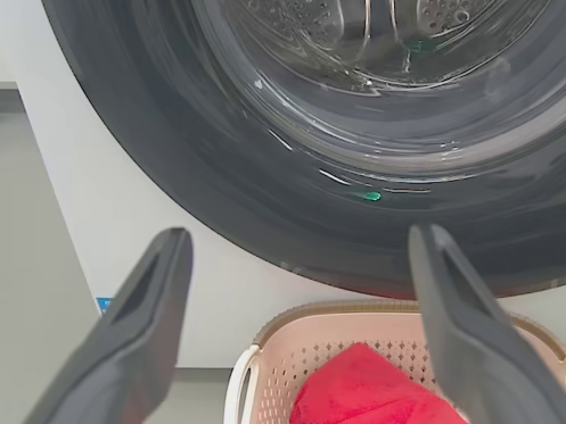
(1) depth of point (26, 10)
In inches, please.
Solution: Somewhere near 15 inches.
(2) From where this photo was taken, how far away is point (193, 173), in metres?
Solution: Around 0.42 metres.
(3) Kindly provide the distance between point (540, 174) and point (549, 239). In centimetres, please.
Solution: I get 5 centimetres.
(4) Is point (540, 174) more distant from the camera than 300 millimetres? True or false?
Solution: true
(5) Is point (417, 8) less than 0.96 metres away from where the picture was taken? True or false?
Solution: true
